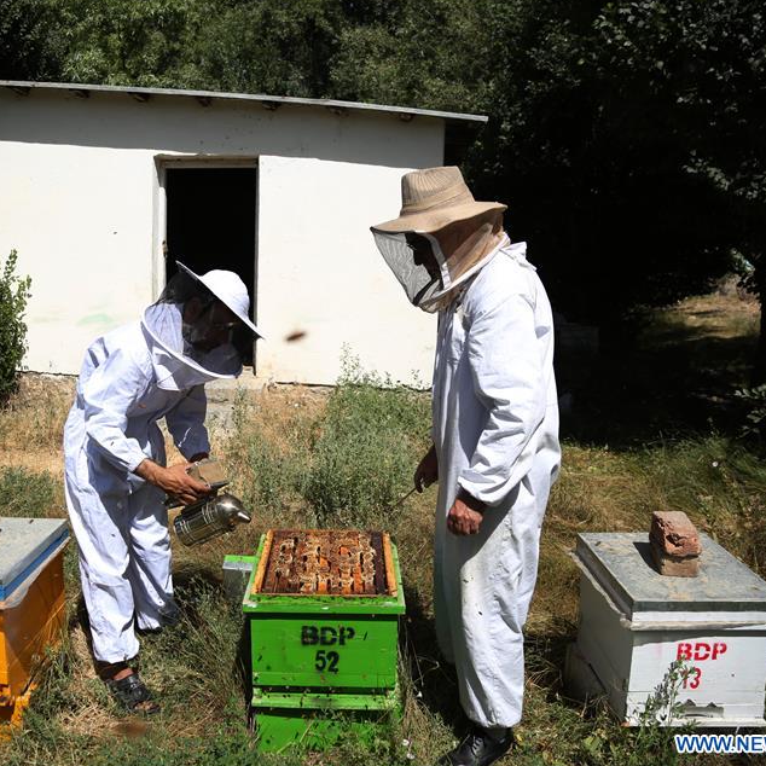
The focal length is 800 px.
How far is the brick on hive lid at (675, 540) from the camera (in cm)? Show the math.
Endpoints: (675, 510), (675, 576)
Actual size ≈ 24.0 cm
Apparent size = 576 − 510 = 66 px
Distance from the camera = focal length × actual size / apparent size = 800 × 24.0 / 66 = 290.9 cm
